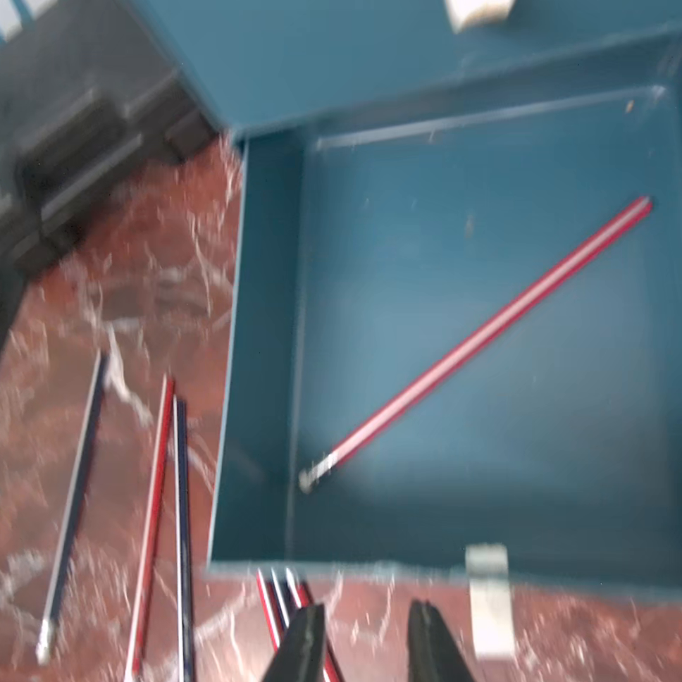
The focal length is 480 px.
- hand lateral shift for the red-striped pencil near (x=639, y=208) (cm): right by 11.7
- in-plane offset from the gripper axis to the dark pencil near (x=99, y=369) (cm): left by 20.0, down by 7.9
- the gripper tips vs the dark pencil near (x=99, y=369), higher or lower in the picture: lower
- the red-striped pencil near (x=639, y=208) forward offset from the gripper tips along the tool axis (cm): 14.7
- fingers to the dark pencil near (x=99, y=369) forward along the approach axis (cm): 25.2
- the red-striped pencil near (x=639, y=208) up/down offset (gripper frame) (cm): up by 5.1
